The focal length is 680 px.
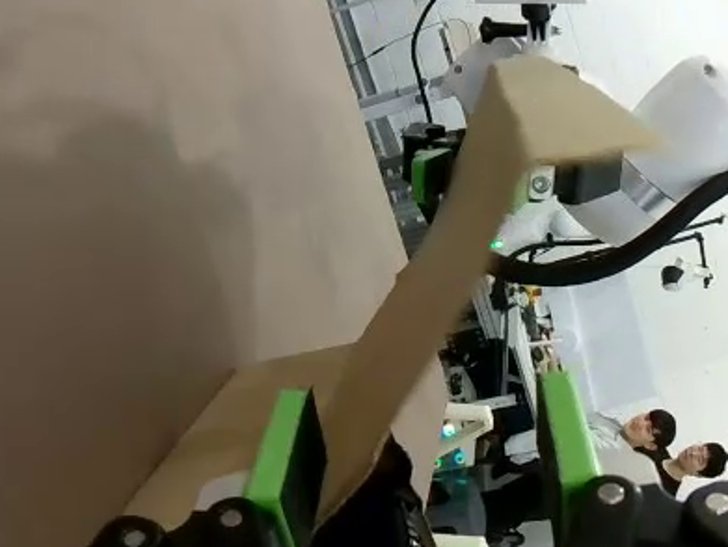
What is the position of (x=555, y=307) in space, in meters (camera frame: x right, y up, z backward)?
(0.795, -0.149, -2.736)

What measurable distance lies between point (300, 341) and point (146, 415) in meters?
0.205

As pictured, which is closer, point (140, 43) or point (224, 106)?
point (140, 43)

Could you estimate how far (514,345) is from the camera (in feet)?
8.534

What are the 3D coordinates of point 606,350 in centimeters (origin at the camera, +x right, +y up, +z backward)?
(94.8, -31.4, -254.0)

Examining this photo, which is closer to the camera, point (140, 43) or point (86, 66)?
point (86, 66)

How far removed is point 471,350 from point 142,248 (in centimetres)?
247.8

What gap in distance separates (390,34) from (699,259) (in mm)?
1898

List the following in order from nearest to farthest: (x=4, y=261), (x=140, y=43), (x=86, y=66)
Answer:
(x=4, y=261) < (x=86, y=66) < (x=140, y=43)

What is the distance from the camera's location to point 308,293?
1.789 feet

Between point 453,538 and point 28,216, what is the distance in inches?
38.33

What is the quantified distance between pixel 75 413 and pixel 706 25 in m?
3.979

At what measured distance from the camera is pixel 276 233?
51.4 centimetres

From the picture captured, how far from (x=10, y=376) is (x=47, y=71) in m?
0.147

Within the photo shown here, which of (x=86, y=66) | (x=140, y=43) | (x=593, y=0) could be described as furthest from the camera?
(x=593, y=0)

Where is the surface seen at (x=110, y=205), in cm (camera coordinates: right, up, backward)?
(-13.0, 3.3, -32.8)

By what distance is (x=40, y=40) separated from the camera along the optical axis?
0.290m

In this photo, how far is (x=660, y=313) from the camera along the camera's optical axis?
3081mm

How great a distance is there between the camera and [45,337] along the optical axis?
267 mm

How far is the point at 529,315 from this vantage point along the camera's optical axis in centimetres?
283.0

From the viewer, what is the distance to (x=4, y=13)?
0.267m

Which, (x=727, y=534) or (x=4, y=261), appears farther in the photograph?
(x=4, y=261)

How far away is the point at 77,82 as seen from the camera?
31.6cm
